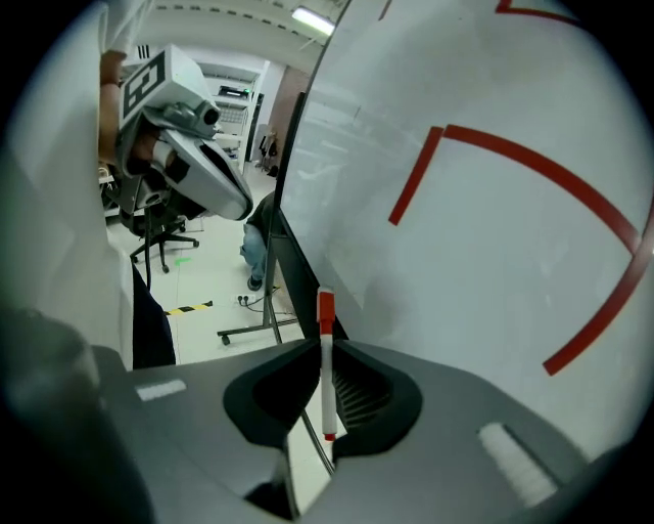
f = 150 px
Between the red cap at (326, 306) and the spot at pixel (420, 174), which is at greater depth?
the red cap at (326, 306)

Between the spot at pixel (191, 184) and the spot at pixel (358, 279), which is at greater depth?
the spot at pixel (358, 279)

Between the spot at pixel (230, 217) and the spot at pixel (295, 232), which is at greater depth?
the spot at pixel (295, 232)

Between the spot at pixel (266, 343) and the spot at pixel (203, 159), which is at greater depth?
the spot at pixel (266, 343)

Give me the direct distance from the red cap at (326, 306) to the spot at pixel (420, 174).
about 126 mm

